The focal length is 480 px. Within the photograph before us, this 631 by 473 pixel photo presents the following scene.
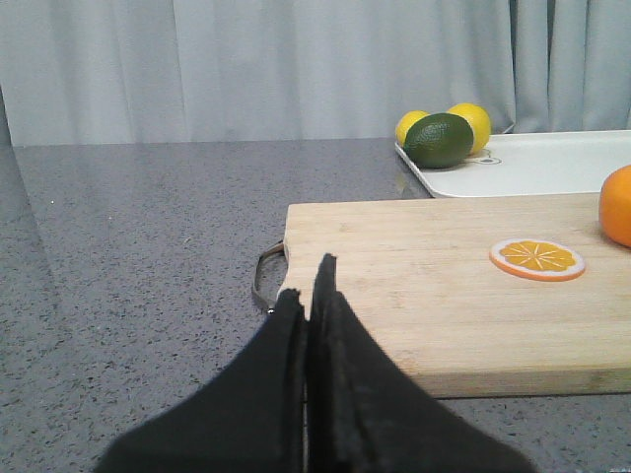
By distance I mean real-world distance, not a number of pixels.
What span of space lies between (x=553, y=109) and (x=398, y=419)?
815 millimetres

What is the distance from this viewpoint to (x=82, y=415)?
22.7 centimetres

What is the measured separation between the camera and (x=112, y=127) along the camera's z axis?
29.77 inches

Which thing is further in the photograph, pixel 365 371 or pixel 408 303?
pixel 408 303

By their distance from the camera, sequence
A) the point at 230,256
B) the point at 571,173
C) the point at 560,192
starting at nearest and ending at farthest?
1. the point at 230,256
2. the point at 560,192
3. the point at 571,173

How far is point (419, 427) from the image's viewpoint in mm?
61

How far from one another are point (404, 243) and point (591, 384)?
15.5 cm

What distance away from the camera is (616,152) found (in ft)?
2.056

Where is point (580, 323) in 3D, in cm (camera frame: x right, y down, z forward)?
(14.0, 5.8, 25.9)

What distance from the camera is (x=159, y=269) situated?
0.365 metres

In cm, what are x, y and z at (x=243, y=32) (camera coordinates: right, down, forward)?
(-10.7, -26.7, 70.9)

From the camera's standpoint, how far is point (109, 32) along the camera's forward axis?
2.300 feet

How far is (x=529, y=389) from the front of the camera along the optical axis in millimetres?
229

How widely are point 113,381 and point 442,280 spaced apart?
7.73 inches

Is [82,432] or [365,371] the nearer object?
[365,371]

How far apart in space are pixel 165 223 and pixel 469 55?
529 millimetres

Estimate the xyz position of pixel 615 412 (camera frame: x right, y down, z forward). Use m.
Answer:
(0.135, 0.089, 0.220)

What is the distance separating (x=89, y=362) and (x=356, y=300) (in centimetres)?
15.1

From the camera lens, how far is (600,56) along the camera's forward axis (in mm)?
736

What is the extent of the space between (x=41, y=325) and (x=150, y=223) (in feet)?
0.557

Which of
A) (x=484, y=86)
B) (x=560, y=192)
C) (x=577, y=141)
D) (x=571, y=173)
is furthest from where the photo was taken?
(x=484, y=86)

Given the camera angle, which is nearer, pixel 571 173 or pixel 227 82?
pixel 571 173

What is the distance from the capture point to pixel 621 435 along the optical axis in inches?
8.17
